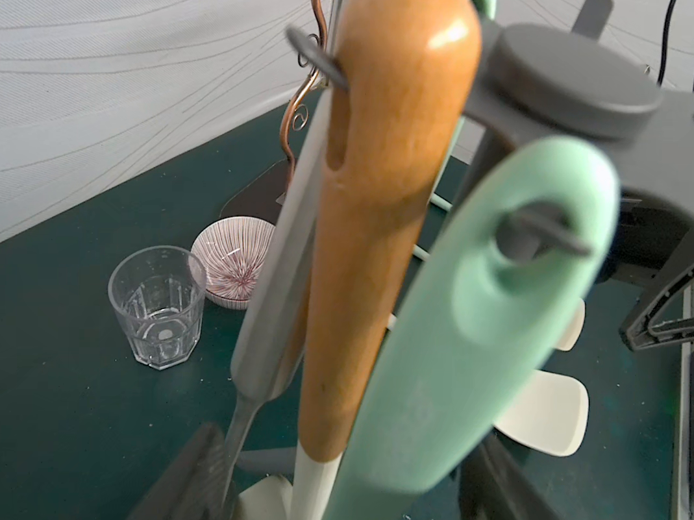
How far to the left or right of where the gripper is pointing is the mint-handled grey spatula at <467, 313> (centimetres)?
1.5cm right
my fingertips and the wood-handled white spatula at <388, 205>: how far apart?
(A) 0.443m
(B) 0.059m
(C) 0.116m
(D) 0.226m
B
